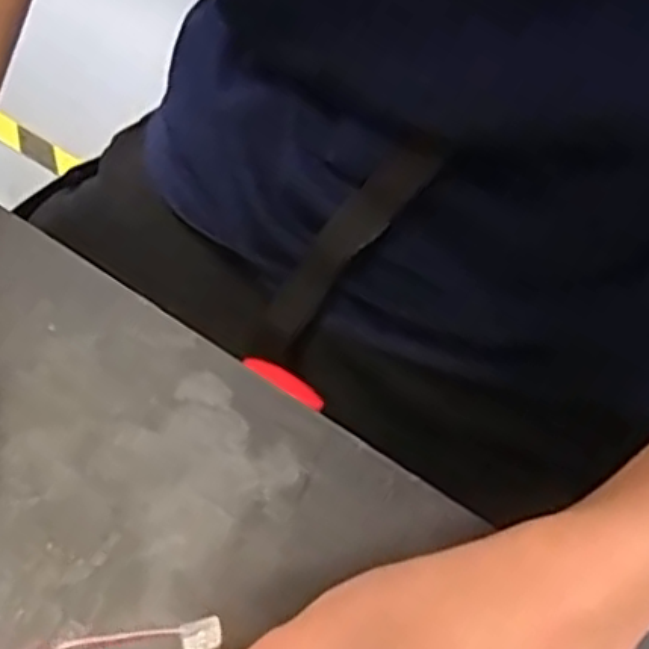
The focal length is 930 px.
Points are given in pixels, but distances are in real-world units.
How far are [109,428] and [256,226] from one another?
7.84 inches

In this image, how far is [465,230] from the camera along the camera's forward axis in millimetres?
453

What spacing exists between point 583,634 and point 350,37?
0.890 ft

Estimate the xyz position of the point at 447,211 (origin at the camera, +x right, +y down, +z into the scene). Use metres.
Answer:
(0.055, -0.053, 0.450)

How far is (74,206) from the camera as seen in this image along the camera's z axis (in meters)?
0.576

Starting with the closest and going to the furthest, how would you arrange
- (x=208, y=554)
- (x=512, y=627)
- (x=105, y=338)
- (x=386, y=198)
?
(x=512, y=627)
(x=208, y=554)
(x=105, y=338)
(x=386, y=198)

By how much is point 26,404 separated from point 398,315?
0.211 m

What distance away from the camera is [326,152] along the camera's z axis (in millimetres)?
464

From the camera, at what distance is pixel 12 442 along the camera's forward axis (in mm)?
319

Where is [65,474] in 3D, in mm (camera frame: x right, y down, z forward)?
(-91, 53, 316)

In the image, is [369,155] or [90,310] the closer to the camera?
[90,310]

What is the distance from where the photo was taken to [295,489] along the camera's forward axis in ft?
1.056

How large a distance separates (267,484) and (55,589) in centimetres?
8.0

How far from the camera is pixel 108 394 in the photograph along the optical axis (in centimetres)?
33.3

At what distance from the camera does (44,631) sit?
0.950 ft

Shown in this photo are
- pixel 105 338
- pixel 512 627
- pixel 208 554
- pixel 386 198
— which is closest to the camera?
pixel 512 627

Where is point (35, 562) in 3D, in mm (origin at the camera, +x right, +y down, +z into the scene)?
(-97, 80, 300)

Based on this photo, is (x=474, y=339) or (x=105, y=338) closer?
(x=105, y=338)

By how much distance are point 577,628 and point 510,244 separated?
219 millimetres

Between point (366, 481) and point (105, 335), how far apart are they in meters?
0.110

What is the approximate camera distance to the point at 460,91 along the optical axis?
0.425m

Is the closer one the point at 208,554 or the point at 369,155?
the point at 208,554

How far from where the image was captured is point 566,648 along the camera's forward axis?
268 mm
